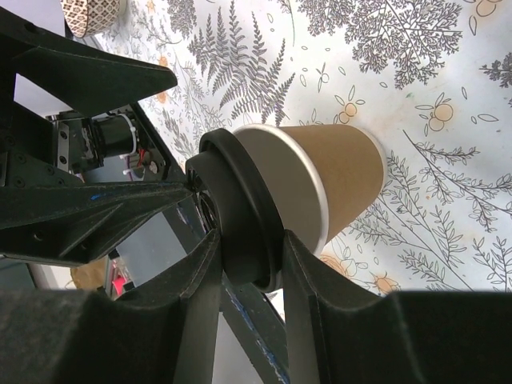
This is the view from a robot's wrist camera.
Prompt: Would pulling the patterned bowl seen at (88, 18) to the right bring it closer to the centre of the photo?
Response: yes

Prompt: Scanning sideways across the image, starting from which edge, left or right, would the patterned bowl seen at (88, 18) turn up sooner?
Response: left

